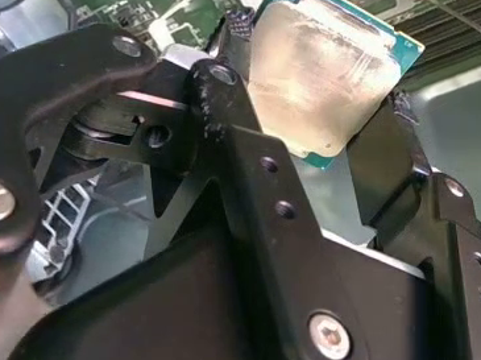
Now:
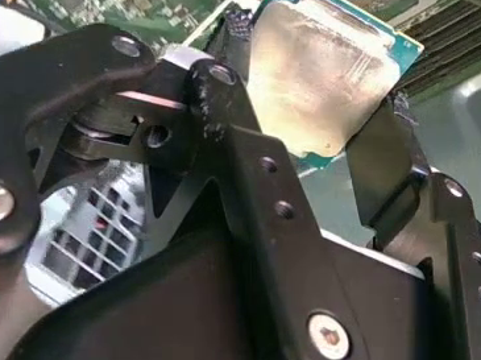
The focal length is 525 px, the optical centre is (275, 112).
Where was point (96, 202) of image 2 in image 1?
hidden
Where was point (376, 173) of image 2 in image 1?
on the gripper
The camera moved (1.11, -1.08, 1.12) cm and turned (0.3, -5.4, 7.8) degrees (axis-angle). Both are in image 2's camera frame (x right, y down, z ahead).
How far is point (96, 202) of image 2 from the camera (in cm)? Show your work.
In image 1: hidden, so can't triangulate
Estimated depth ≈ 33.8 cm
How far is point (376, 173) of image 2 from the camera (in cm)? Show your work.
In image 1: it moves with the camera, so can't triangulate
Estimated depth ≈ 13.8 cm
